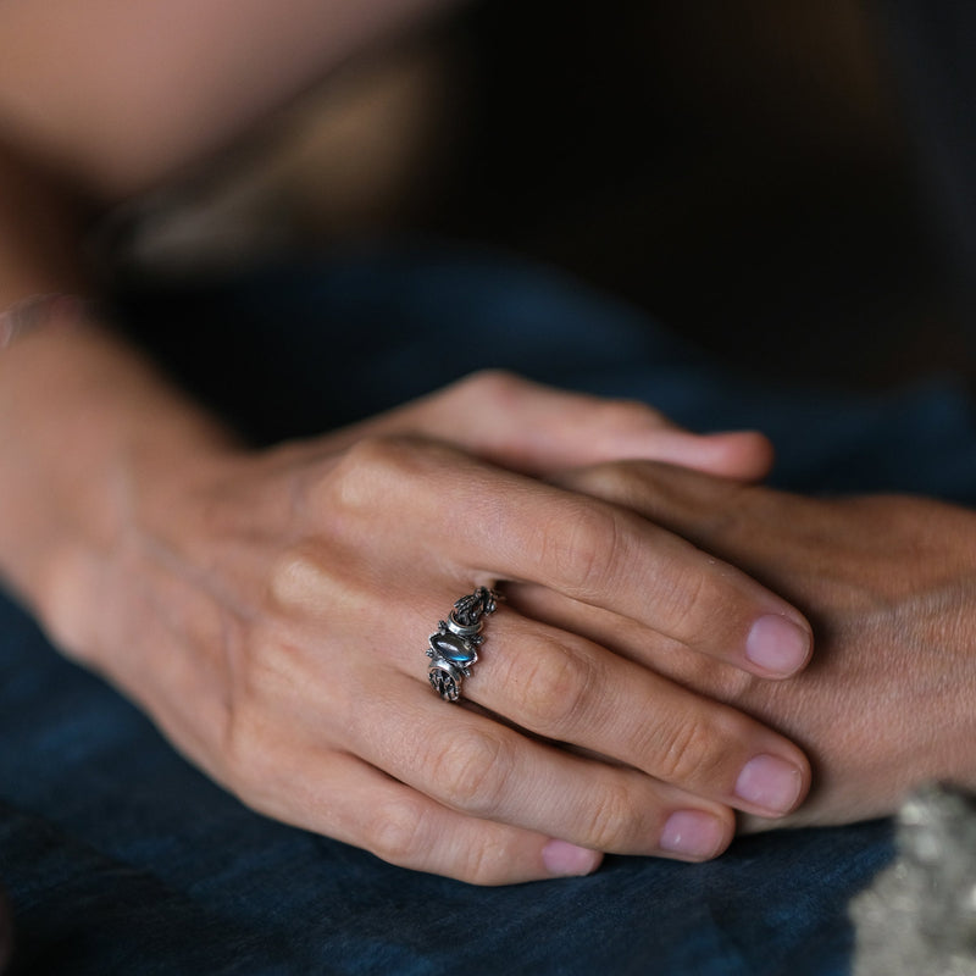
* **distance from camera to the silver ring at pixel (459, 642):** 33 centimeters
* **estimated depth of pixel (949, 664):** 34 centimeters
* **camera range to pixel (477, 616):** 33 centimeters
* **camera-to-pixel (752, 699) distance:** 33 centimeters
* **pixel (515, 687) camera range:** 32 centimeters
